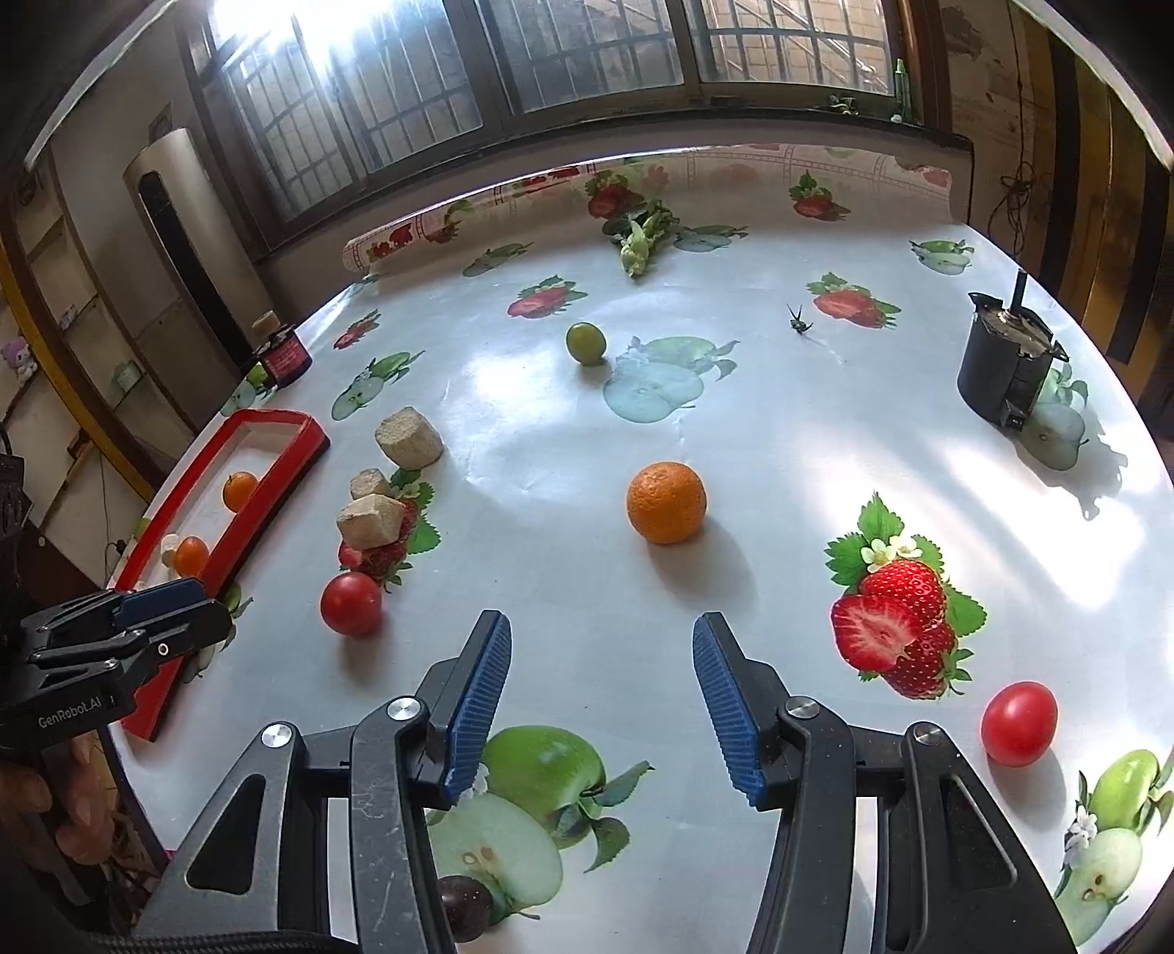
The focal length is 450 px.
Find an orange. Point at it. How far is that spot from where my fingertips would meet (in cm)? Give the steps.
Where the fingertips would meet: at (602, 630), depth ≈ 12.9 cm
Orange: at (666, 494), depth ≈ 18.1 cm
Forward = object depth - fingertip depth = 18.1 - 12.9 = 5.2 cm
Right of the fingertips ≈ 2.6 cm
Down from the fingertips ≈ -4.1 cm
Distance = √(forward² + right² + down²) = √(5.2² + 2.6² + (-4.1)²) = 7.1 cm
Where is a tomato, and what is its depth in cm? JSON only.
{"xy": [352, 597], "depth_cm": 18.7}
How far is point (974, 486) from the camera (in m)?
0.173
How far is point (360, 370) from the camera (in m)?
0.393
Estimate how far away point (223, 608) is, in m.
0.140
